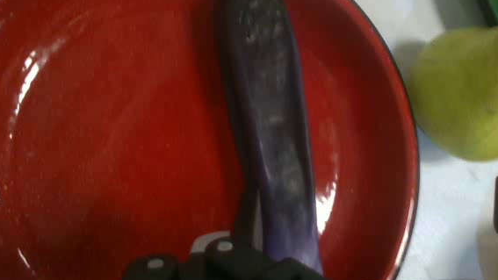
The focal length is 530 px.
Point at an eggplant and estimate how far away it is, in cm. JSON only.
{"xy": [260, 58], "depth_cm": 27.5}
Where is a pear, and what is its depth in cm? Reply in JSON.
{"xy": [479, 80], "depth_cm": 27.8}
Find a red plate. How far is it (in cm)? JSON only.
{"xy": [117, 168], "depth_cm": 27.7}
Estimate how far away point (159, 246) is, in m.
0.28
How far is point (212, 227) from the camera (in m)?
0.29
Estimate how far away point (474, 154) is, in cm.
30.1
